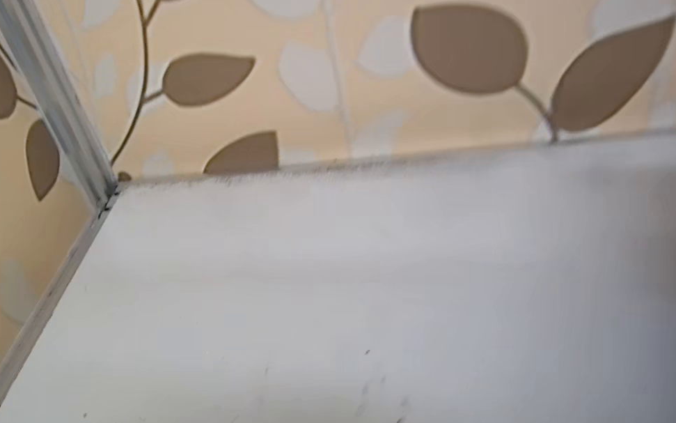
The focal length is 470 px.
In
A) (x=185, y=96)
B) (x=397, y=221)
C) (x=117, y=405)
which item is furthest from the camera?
(x=185, y=96)

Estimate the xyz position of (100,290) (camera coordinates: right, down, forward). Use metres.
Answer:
(-0.234, 0.071, 0.417)

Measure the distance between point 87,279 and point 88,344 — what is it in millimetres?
89

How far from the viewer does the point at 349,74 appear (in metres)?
0.511

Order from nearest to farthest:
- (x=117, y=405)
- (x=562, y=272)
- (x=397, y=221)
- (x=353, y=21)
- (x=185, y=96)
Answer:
(x=117, y=405)
(x=562, y=272)
(x=397, y=221)
(x=353, y=21)
(x=185, y=96)

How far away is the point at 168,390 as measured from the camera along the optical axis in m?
0.325

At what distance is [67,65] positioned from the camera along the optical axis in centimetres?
49.5

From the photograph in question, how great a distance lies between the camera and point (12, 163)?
1.315 feet

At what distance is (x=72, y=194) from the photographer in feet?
1.579

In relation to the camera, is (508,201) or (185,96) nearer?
(508,201)

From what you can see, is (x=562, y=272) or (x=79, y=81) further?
(x=79, y=81)

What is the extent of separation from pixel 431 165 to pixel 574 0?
161 millimetres

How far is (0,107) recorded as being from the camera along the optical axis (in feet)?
1.277

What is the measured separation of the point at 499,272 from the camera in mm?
392

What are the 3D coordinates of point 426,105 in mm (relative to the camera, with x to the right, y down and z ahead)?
(82, -97, 531)

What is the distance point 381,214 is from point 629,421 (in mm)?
230

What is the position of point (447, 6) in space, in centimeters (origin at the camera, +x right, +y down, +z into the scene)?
(8.9, -16.7, 47.9)

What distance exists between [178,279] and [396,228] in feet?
0.671

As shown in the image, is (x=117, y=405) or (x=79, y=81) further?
(x=79, y=81)

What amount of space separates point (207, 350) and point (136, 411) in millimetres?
69

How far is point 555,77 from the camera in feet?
1.670

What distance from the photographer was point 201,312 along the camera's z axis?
0.382m

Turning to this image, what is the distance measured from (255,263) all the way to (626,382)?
27.0cm
